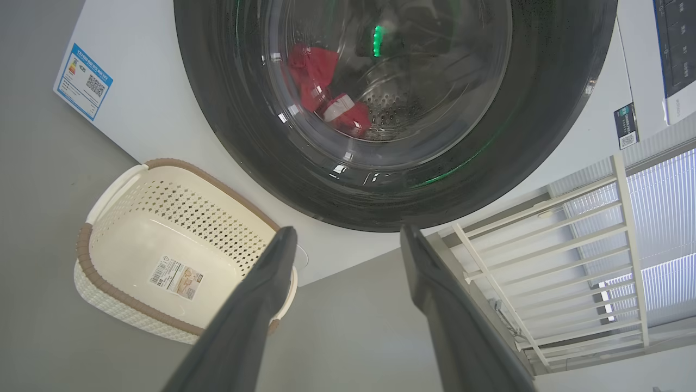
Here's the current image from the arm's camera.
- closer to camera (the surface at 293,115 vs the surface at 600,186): surface at 293,115
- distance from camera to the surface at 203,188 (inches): 17.6
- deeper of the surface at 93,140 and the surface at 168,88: surface at 93,140
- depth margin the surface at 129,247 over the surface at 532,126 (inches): 4.5
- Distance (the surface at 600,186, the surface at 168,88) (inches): 67.8
